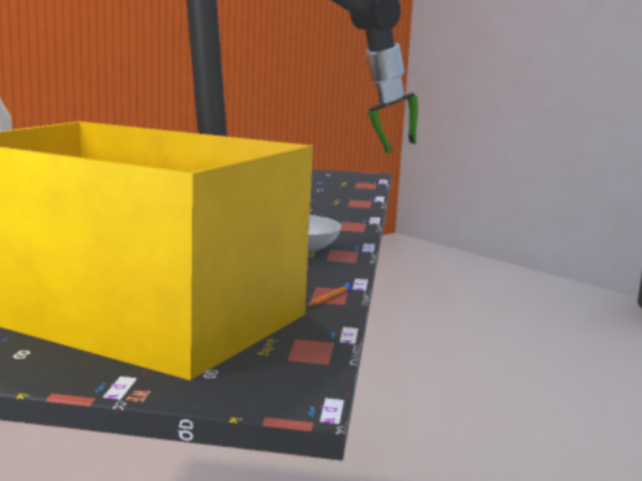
[request] How far into the scene is the spot at pixel x=392, y=58, counting from the camera? No need to be exact. Write numbers in words.
[reply] One hundred seventy-two centimetres
[request] Going by depth from the camera, is the spot at pixel x=67, y=464 the nearer one relative to the spot at pixel x=39, y=142?
[reply] Nope
[request] How much distance separates the camera from the spot at pixel x=172, y=346? No need to be exact. Write numbers in words.
[reply] Ninety centimetres
[request] Find the depth of the spot at pixel x=105, y=335. No need to be exact. Write numbers in words.
[reply] Ninety-four centimetres
